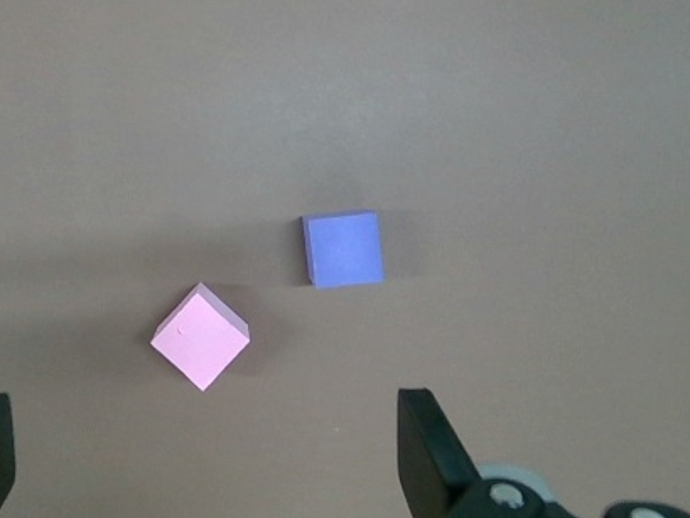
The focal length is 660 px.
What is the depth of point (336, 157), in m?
0.620
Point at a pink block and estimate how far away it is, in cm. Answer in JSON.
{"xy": [201, 338], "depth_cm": 55.9}
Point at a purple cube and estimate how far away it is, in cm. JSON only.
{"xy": [343, 250], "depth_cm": 55.8}
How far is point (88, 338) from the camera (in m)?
0.615
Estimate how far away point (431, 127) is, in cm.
62.2
